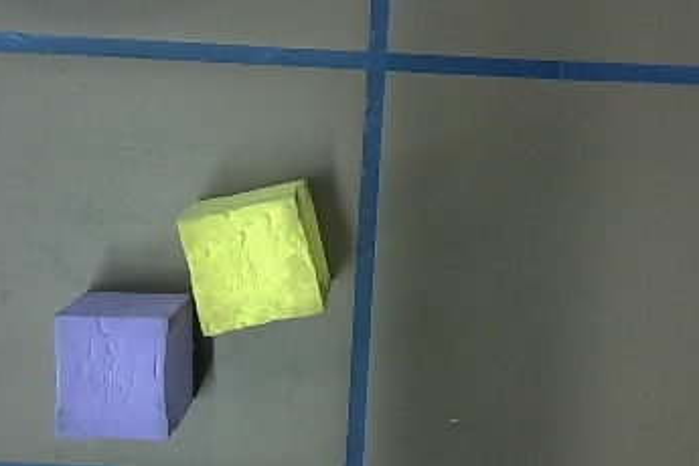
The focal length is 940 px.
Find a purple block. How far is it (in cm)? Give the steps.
Position in the image: (124, 347)
Opposite edges: (121, 436), (125, 294)
Size in the image = √((125 − 121)² + (436 − 294)²) = 142 px
Physical size ≈ 7.2 cm
Depth = focal length × physical size / size in the image = 940 × 7.2 / 142 = 47.7 cm
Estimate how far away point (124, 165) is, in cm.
50.7
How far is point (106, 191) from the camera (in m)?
0.509
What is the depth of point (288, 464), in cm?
52.6
